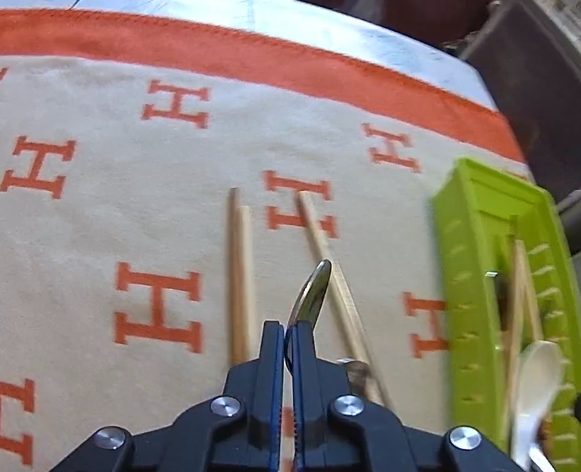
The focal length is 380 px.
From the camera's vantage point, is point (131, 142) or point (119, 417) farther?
point (131, 142)

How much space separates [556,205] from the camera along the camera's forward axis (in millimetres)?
618

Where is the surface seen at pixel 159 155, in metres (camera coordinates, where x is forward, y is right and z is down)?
(0.225, -0.083, -0.050)

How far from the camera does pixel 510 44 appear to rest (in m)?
0.74

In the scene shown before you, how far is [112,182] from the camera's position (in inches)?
8.13

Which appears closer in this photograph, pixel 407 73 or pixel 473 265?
pixel 473 265

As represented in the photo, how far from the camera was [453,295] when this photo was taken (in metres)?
0.24

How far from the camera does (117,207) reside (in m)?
0.20

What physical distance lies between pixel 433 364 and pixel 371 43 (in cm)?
34.5

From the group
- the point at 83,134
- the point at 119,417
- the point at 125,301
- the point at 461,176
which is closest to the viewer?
the point at 119,417

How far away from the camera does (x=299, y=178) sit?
251 mm

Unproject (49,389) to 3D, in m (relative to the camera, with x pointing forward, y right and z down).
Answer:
(0.146, -0.117, 0.075)

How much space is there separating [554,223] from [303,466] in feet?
1.00

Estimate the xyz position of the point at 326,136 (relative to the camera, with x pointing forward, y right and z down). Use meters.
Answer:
(0.278, 0.027, -0.075)

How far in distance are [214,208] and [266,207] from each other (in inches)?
1.27

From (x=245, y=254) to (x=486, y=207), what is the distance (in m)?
0.21

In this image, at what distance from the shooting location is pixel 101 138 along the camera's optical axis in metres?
0.22

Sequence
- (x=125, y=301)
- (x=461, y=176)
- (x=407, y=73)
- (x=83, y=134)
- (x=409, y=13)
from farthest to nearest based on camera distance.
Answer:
(x=409, y=13), (x=407, y=73), (x=461, y=176), (x=83, y=134), (x=125, y=301)

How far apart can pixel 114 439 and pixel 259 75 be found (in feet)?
0.93

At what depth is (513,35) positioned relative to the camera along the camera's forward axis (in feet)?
2.38

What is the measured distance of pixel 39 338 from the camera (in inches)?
6.09

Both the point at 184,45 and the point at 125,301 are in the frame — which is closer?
the point at 125,301

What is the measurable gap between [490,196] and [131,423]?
301 millimetres
